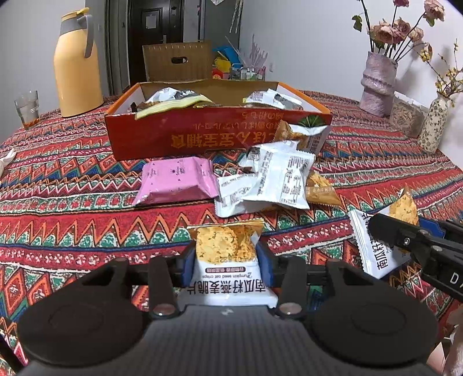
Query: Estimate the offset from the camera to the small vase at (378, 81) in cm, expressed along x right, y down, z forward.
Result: (52.7, -39.2, 54.8)
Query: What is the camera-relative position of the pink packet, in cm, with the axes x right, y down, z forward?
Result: (-5.0, -1.4, 21.5)
